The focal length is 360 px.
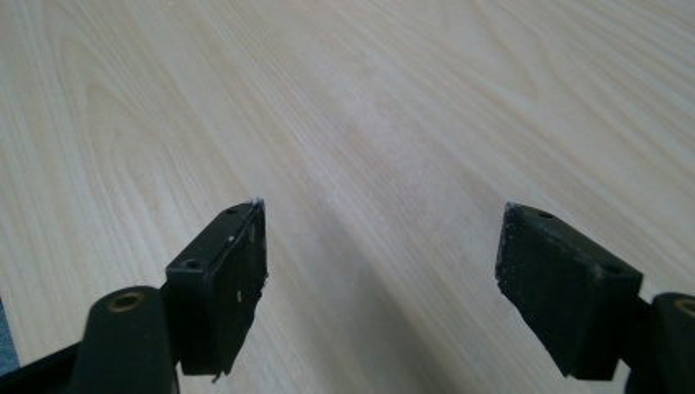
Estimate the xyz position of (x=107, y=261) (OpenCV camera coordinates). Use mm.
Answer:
(-102, 28, 150)

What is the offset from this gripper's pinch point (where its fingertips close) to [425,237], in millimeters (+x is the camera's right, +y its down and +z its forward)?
(23, 10, 31)

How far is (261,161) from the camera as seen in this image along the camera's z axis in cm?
16.1

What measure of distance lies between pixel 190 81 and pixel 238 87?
0.026 metres

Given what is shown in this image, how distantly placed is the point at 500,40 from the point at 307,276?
0.478 feet

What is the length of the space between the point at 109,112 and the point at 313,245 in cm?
12.8

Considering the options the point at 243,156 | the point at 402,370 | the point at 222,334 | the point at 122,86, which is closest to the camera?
the point at 222,334

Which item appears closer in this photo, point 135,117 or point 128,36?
point 135,117

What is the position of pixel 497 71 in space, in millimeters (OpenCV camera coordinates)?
(71, -59, 168)

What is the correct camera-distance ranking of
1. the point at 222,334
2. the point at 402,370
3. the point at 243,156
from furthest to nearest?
the point at 243,156 > the point at 402,370 > the point at 222,334

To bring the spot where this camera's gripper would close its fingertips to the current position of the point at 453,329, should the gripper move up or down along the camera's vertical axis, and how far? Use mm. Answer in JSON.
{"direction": "down", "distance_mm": 42}

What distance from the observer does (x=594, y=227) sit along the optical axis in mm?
139

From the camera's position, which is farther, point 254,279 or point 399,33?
point 399,33

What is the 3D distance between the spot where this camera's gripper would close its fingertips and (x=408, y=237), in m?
0.037

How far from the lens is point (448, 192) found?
14.9 centimetres

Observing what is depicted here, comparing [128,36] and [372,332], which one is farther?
[128,36]

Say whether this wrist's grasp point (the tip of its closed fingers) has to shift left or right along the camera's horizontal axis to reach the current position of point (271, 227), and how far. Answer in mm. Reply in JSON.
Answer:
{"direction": "left", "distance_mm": 41}

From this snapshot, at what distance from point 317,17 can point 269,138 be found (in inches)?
2.97

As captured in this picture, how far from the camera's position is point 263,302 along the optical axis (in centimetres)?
13.9

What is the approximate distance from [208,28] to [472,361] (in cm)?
20.4

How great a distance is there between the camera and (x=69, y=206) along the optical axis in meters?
0.162

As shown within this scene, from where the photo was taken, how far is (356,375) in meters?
0.128

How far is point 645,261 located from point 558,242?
0.302 ft

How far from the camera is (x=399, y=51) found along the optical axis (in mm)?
177

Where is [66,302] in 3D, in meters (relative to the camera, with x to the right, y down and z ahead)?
(-0.115, 0.044, 0.145)

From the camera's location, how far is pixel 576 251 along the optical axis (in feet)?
0.229

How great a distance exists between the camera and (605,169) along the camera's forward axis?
0.147 metres
